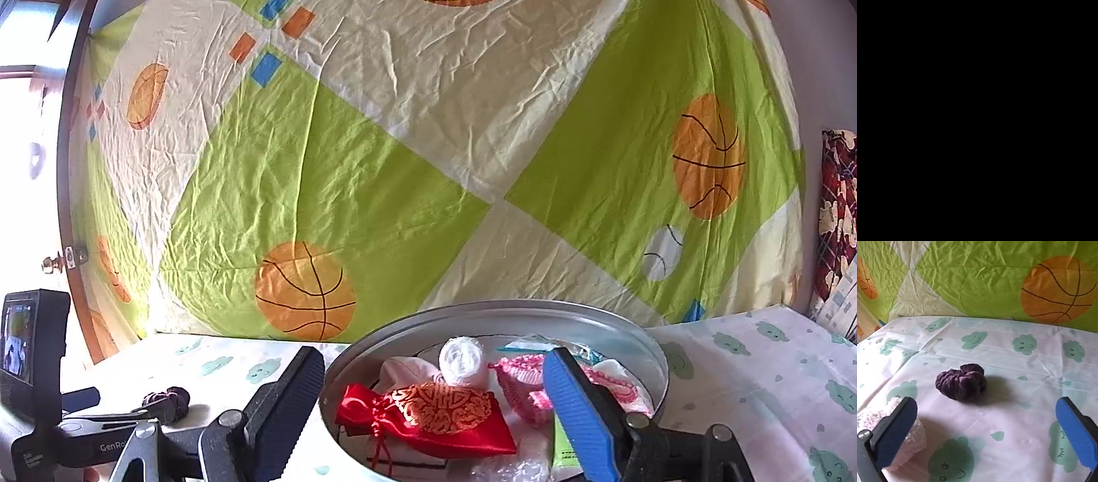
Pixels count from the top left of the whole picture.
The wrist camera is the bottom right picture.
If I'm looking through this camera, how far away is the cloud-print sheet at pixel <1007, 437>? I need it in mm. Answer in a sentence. Looking through the camera, the cloud-print sheet at pixel <1007, 437> is about 153mm away.
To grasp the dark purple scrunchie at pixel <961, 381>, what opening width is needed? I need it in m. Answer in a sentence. The dark purple scrunchie at pixel <961, 381> is approximately 0.064m in width.
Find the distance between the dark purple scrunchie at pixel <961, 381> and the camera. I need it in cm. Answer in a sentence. Along the camera's viewing axis, the dark purple scrunchie at pixel <961, 381> is 18.2cm out.
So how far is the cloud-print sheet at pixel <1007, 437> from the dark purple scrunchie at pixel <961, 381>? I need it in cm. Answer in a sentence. From the cloud-print sheet at pixel <1007, 437> to the dark purple scrunchie at pixel <961, 381> it is 7.9cm.
